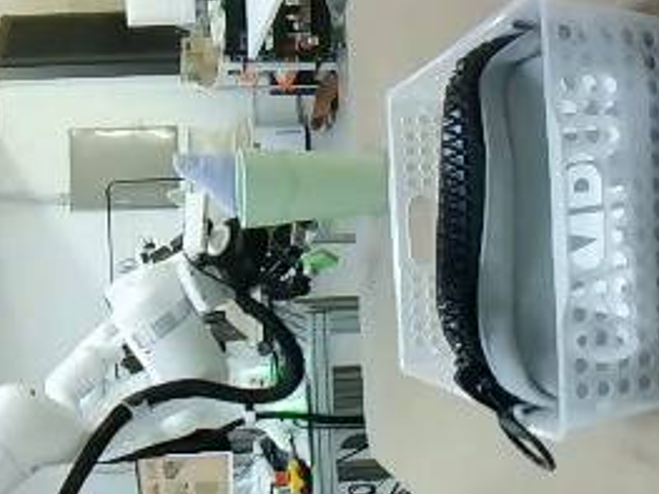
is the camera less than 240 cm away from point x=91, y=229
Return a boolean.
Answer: False
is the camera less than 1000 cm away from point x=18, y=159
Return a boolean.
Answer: True
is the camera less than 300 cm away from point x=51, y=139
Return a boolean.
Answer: False
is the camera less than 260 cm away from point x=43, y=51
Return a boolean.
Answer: False
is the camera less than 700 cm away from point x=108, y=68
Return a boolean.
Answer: True
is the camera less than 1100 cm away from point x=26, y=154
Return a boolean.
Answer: True
